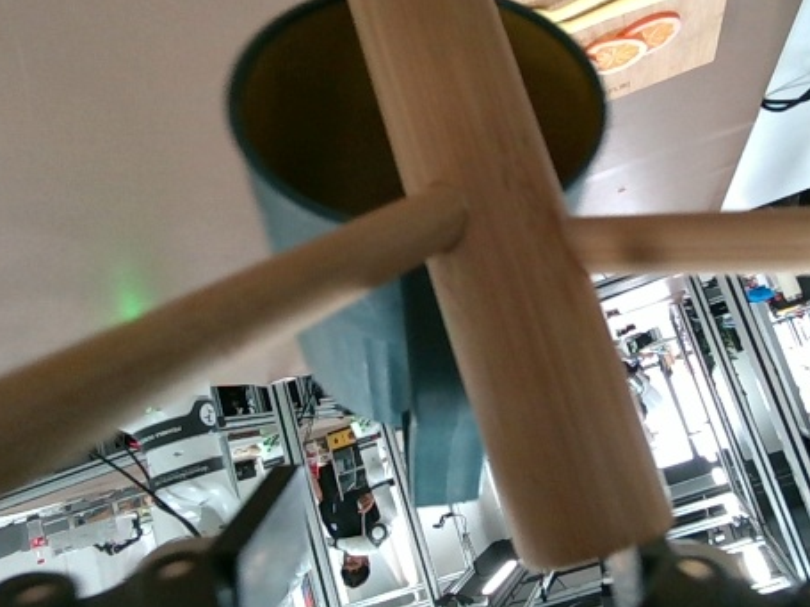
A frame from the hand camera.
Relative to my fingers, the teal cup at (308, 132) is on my left.
